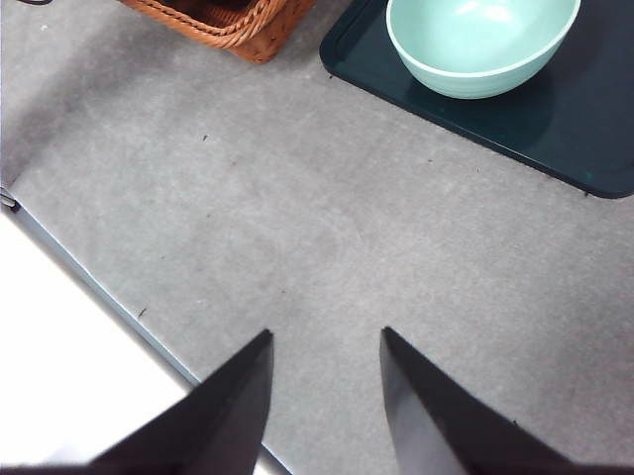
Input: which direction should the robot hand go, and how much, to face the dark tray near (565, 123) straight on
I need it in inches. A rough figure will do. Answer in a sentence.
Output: To aim the arm at the dark tray, jog it 6 inches right and 1 inch up.
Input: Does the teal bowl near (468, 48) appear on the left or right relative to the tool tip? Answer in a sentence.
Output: With the gripper as reference, the teal bowl sits to the right.
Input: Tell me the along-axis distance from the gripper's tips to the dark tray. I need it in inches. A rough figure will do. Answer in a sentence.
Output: Only counting the approach direction, the dark tray is forward of the fingertip plane by 8 inches.
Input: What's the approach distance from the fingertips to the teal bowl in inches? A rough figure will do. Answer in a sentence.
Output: The along-axis distance from the fingertips to the teal bowl works out to 11 inches.
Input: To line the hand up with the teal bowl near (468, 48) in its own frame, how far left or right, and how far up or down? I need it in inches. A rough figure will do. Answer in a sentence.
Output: The sideways and vertical offset from the gripper's axis to the teal bowl near (468, 48) is 4 inches right and 3 inches up.
